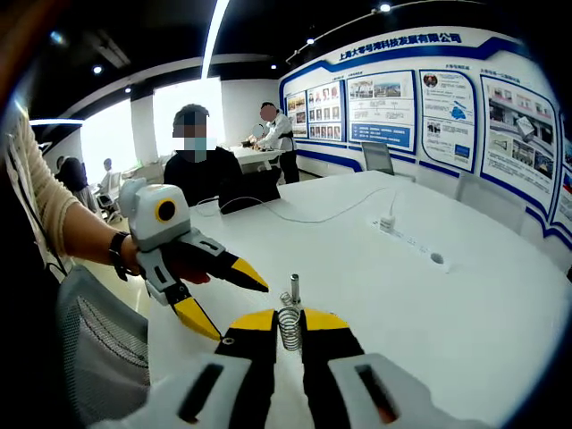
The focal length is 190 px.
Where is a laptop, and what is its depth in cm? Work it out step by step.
Position in the image: (256, 185)
Edge pixels: (218, 199), (276, 182)
Size in pixels = sqrt((276 - 218)**2 + (199 - 182)**2) = 60 px
True size ~ 21.4 cm
Distance from the camera = focal length * true size / size in pixels = 190 * 21.4 / 60 = 67.8 cm
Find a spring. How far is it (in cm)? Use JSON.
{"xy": [289, 316], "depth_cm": 11.3}
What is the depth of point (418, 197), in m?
0.673
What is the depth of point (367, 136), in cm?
233.0
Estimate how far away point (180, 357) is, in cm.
18.2
